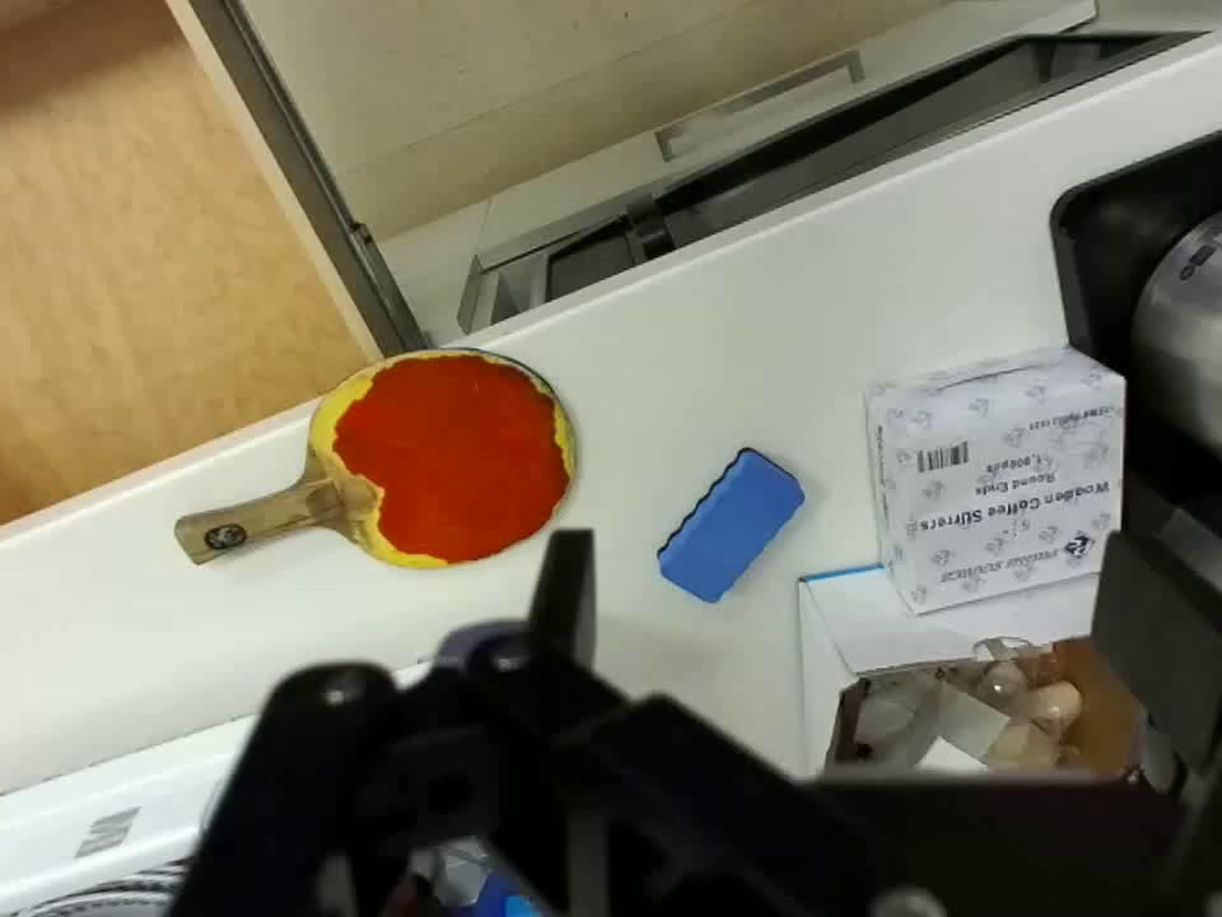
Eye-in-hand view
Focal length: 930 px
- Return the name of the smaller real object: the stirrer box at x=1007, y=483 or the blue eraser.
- the blue eraser
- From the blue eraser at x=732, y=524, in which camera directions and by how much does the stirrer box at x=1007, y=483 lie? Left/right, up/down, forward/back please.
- 7.0 inches right / 1.2 inches up / 1.8 inches back
